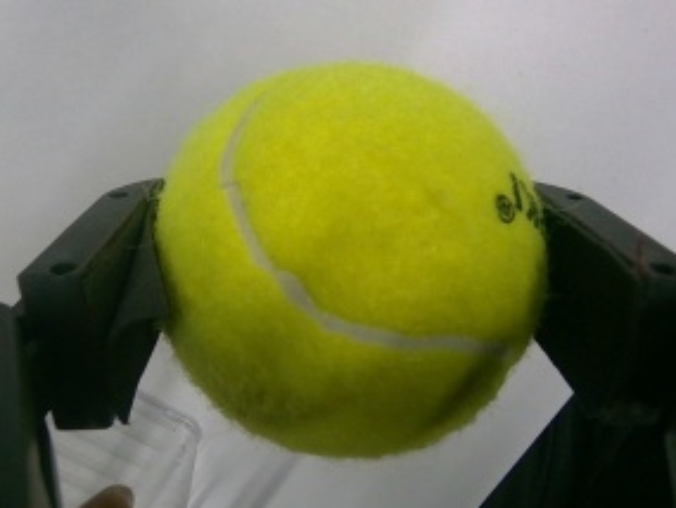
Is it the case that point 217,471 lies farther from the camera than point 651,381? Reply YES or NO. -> YES
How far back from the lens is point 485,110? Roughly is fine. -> around 181 mm
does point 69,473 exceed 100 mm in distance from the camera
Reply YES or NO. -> YES
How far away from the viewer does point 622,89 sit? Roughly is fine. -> around 186 mm
